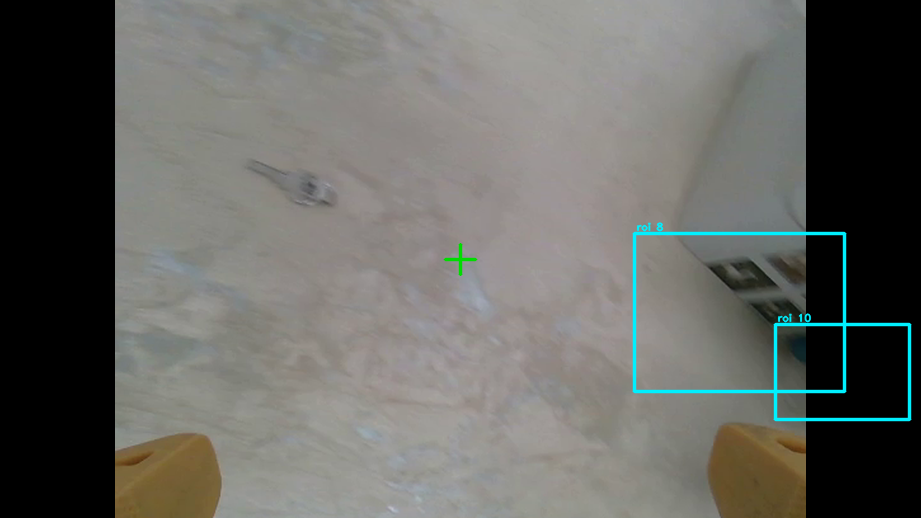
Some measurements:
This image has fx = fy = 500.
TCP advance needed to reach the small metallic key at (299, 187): 0.130 m
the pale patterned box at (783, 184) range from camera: 0.231 m
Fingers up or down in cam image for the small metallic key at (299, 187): Up
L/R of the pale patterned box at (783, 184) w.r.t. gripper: Right
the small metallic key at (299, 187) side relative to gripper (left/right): Left
